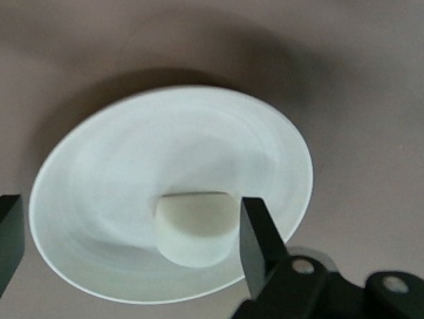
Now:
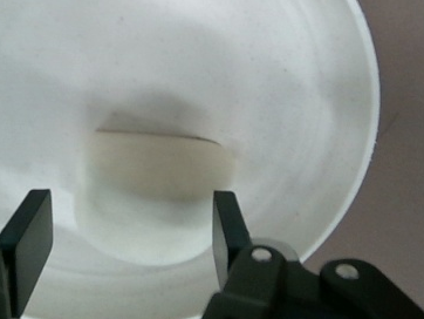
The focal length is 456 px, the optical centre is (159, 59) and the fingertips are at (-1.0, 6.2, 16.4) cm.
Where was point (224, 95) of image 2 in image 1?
[230, 171]
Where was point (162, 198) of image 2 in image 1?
[199, 227]
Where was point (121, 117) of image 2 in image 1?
[175, 188]
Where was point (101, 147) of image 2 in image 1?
[164, 204]
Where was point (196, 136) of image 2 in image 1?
[215, 192]
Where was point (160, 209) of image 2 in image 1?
[198, 233]
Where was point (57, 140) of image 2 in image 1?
[139, 203]
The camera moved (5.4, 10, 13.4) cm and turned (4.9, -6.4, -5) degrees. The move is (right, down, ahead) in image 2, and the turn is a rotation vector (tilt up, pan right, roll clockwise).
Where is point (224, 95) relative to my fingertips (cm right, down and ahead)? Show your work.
In image 1: (230, 171)
Lens distortion: small
Corrected for the turn = (230, 171) rotated by (-4.9, 6.4, 5) degrees = (273, 225)
Disparity in y = 225 - 95 = 130 px
Pixels from centre = 225 - 59 = 166 px
Depth = (focal length * move down - pixels from centre * move ahead) / disparity = (456 * 10 - 166 * 13.4) / 130 = (4560 - 2224.4) / 130 = 2335.6 / 130 = 18.0 cm
Right of the camera = (x - centre x) * depth / focal length = (224 - 159) * 18.0 / 456 = 2.6 cm
Down from the camera = (y - centre y) * depth / focal length = (95 - 59) * 18.0 / 456 = 1.4 cm
Offset = (right, down, depth) - fingertips = (2.6, 1.4, 18.0) - (-1.0, 6.2, 16.4) = (3.6, -4.8, 1.6) cm
Between the fingers? no
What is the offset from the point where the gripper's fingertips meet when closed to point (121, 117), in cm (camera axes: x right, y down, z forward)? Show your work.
In image 1: (175, 188)
Lens distortion: small
Corrected for the turn = (175, 188) rotated by (-4.9, 6.4, 5) degrees = (214, 236)
Disparity in y = 236 - 117 = 119 px
Pixels from centre = 236 - 59 = 177 px
Depth = (focal length * move down - pixels from centre * move ahead) / disparity = (456 * 10 - 177 * 13.4) / 119 = (4560 - 2371.8) / 119 = 2188.2 / 119 = 18.4 cm
Right of the camera = (x - centre x) * depth / focal length = (121 - 159) * 18.4 / 456 = -1.5 cm
Down from the camera = (y - centre y) * depth / focal length = (117 - 59) * 18.4 / 456 = 2.3 cm
Offset = (right, down, depth) - fingertips = (-1.5, 2.3, 18.4) - (-1.0, 6.2, 16.4) = (-0.5, -3.9, 2.0) cm
Between the fingers? no
